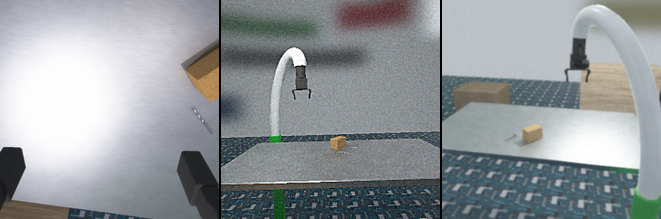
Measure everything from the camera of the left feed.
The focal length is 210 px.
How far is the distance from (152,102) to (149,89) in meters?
0.030

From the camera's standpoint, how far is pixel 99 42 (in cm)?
37.6

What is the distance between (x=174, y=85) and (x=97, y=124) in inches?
6.90

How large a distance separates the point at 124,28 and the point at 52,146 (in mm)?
293

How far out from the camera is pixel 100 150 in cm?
48.7

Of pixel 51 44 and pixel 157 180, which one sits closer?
pixel 51 44

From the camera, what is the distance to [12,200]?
5.139 ft

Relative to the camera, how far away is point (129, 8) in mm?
352

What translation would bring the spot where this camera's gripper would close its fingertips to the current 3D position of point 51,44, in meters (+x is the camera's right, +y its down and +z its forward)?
(-0.100, -0.140, 0.268)

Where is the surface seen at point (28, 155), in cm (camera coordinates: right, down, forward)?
(-18.8, 10.5, 48.6)

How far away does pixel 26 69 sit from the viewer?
0.394m

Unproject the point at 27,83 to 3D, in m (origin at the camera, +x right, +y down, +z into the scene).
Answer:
(-0.158, -0.051, 0.406)

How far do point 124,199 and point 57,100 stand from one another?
1.060 feet

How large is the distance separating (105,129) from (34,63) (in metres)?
0.195

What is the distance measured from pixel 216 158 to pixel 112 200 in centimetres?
28.5

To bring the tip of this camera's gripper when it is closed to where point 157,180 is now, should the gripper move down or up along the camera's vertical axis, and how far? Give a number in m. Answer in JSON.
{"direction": "down", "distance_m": 0.152}

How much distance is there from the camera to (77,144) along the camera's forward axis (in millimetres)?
476

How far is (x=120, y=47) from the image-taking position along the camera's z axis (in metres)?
0.381

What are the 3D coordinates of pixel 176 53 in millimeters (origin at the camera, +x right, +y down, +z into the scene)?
(123, -102, 389)

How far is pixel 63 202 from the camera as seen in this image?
56.2 cm

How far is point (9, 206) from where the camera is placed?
1524 mm
